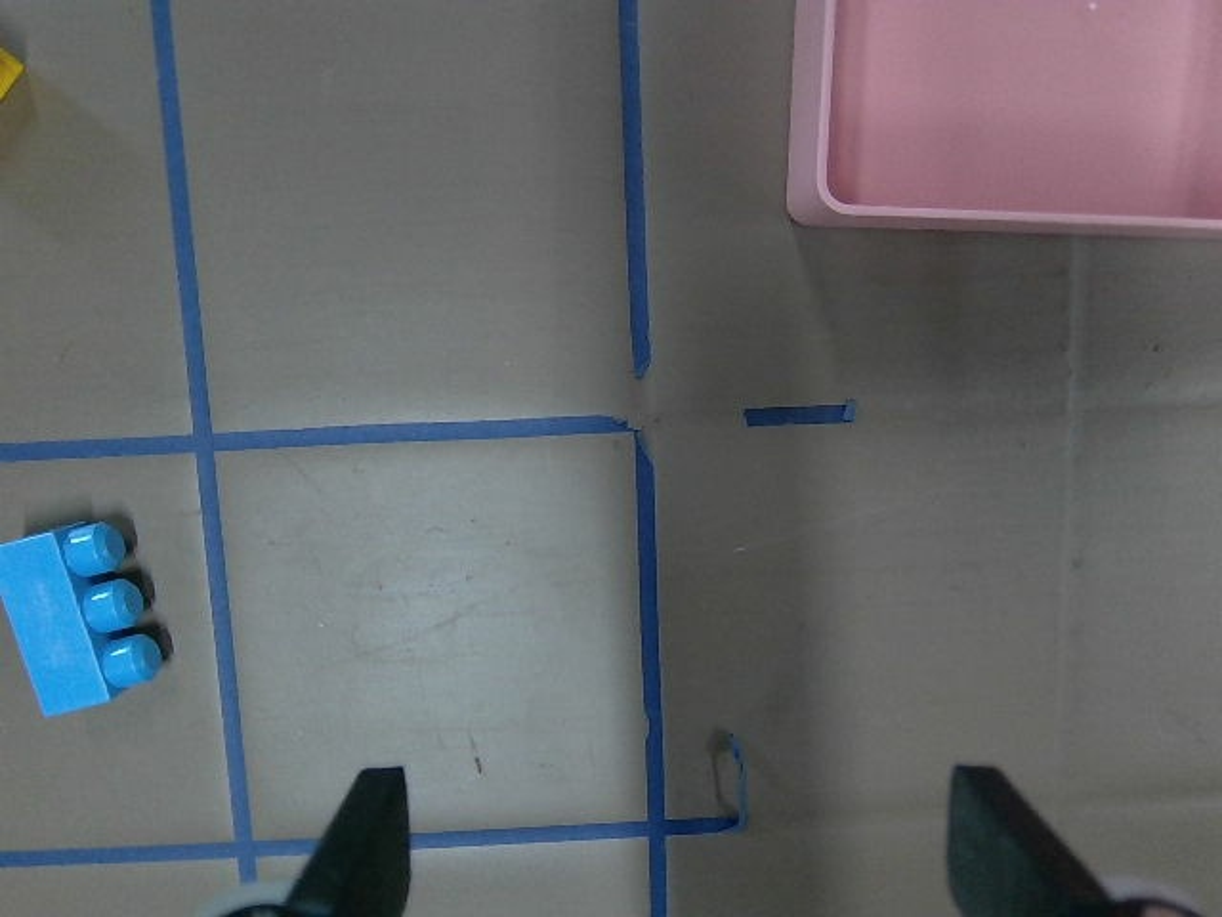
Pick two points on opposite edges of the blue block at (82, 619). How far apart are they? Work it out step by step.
Real size ~ 9.5 cm
Endpoints: (52, 530), (109, 700)
Size in pixels = sqrt((109 - 52)**2 + (700 - 530)**2) = 179 px
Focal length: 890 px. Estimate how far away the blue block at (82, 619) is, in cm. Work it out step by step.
Depth = focal length * real size / size in pixels = 890 * 9.5 / 179 = 47.2 cm
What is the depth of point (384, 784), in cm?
13.7
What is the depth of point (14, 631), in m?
0.467
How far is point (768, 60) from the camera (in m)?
0.464
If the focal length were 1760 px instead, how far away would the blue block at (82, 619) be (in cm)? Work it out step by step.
Depth = focal length * real size / size in pixels = 1760 * 9.5 / 179 = 93.4 cm
